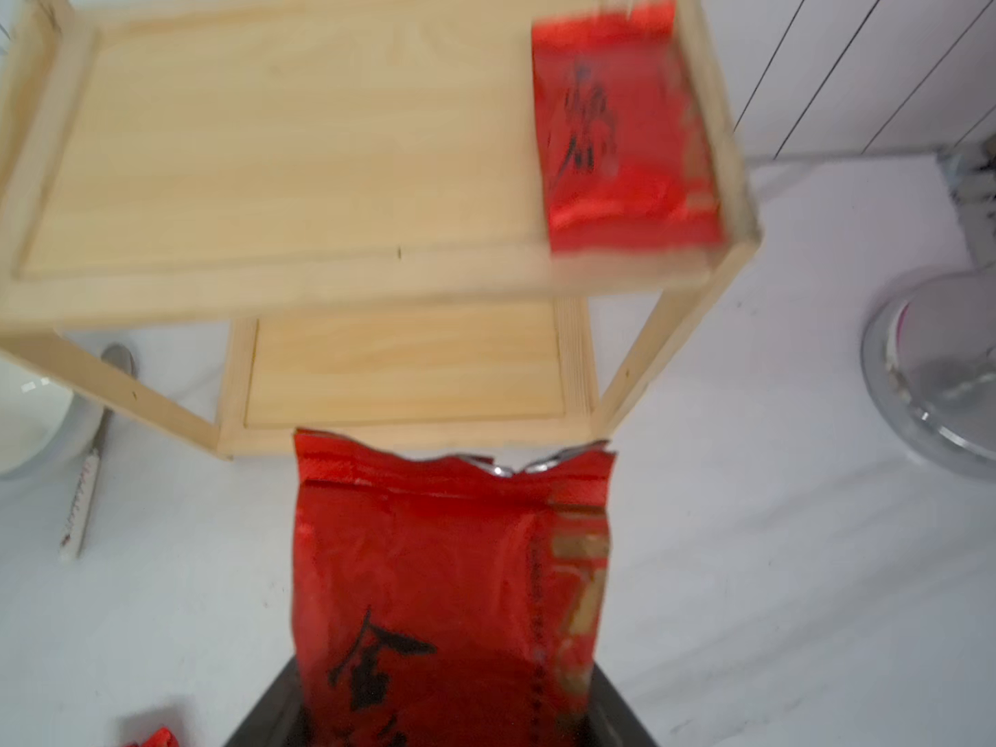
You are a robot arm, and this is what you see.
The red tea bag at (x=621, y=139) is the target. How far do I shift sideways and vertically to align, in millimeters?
right 60 mm and up 96 mm
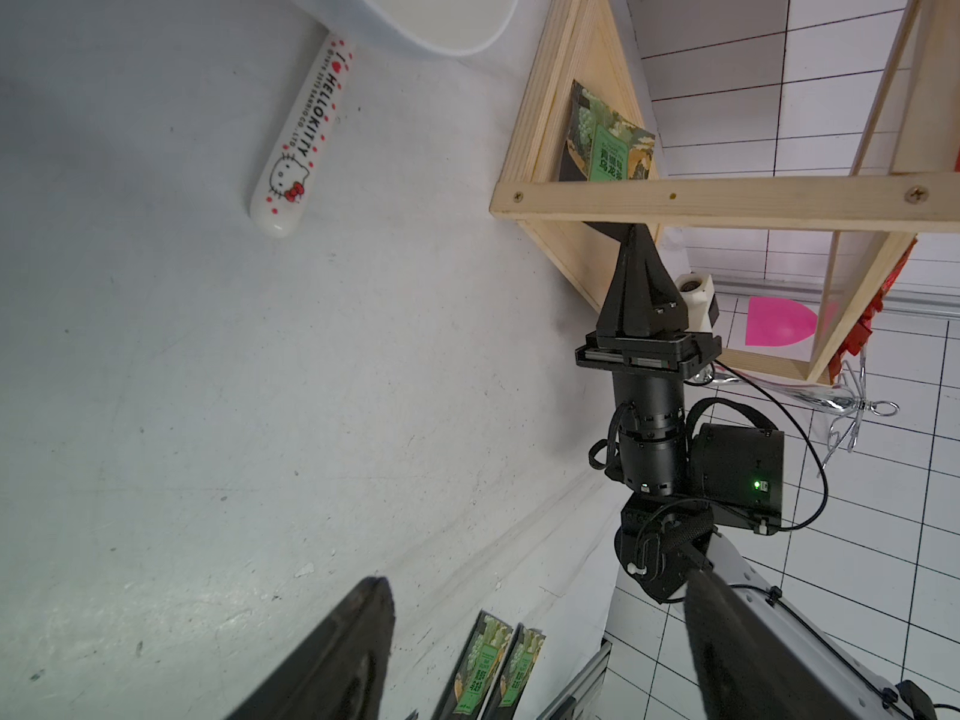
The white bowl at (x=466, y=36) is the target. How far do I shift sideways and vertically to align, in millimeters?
left 23 mm and up 122 mm
